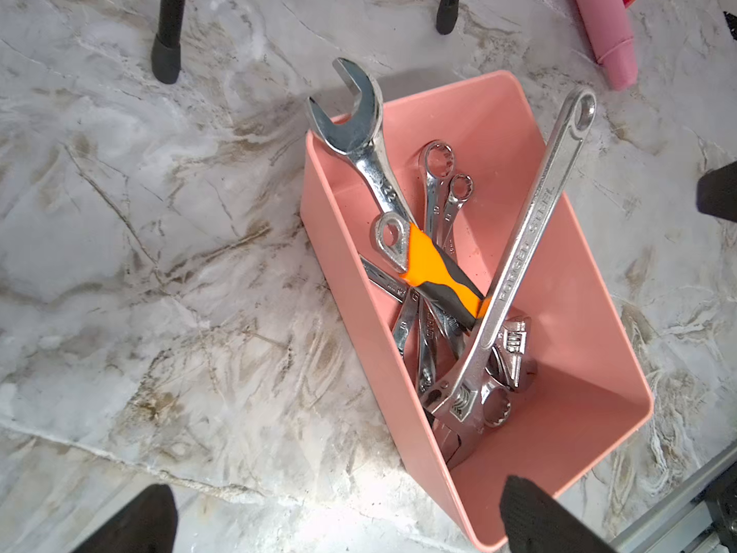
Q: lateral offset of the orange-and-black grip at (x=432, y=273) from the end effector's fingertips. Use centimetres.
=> The horizontal offset in the image from the tool tip to the orange-and-black grip at (x=432, y=273) is 5.2cm to the right.
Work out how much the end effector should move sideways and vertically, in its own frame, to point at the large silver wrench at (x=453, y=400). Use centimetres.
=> To center the large silver wrench at (x=453, y=400) on the tool axis, the gripper moves 7.4cm to the right and 6.8cm down.
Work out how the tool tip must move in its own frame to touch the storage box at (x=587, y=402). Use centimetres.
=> In the end effector's own frame, reaching the storage box at (x=587, y=402) takes a move of 17.4cm to the right, 8.0cm down and 12.5cm forward.
